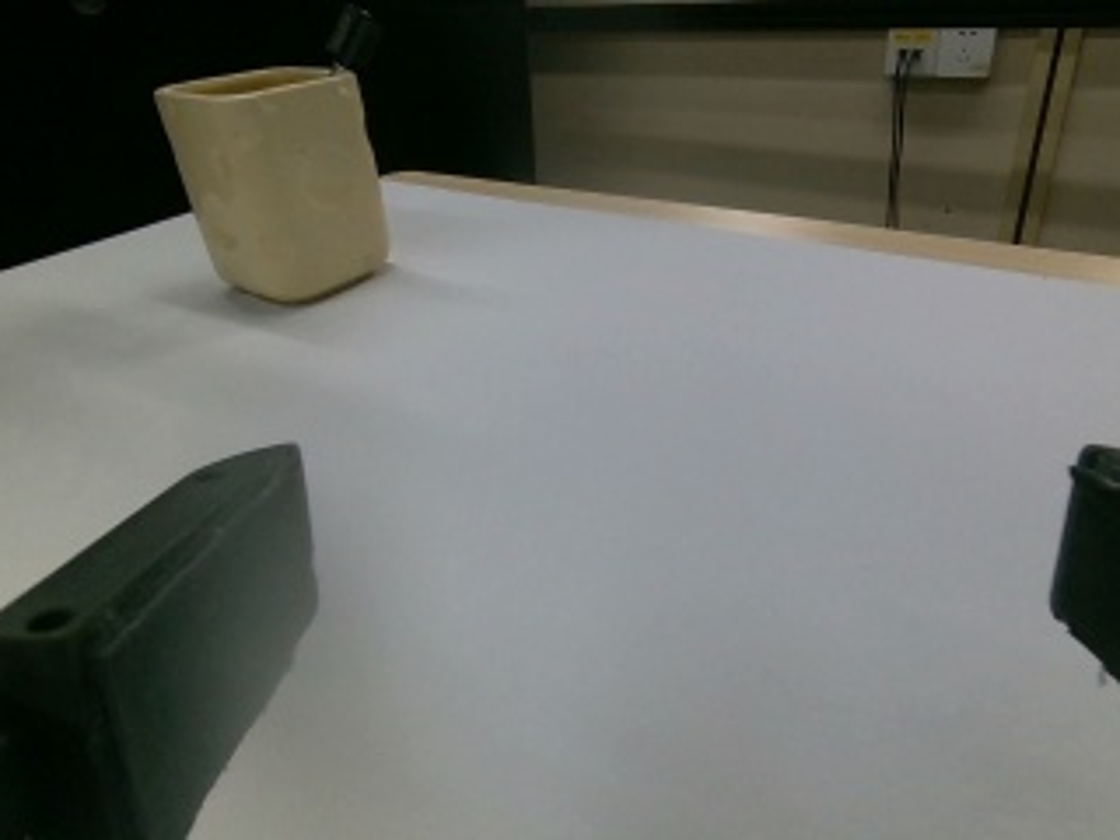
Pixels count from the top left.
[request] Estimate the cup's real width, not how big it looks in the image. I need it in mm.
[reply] Approximately 94 millimetres
